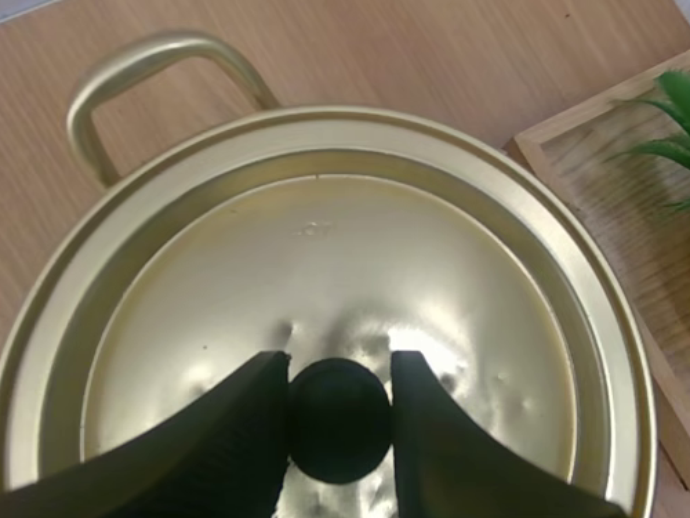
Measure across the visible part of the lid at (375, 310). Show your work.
Physical size ~ 16.1 cm
Edge pixels: (33, 293), (633, 324)
Apparent size = sqrt((633 - 33)**2 + (324 - 293)**2) = 601 px
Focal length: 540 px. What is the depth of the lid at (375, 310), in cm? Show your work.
Depth = focal length * physical size / apparent size = 540 * 16.1 / 601 = 14.5 cm
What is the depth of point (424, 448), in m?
0.077
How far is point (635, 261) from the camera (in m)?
0.225
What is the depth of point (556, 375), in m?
0.149
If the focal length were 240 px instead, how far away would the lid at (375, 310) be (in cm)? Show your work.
Depth = focal length * physical size / apparent size = 240 * 16.1 / 601 = 6.4 cm
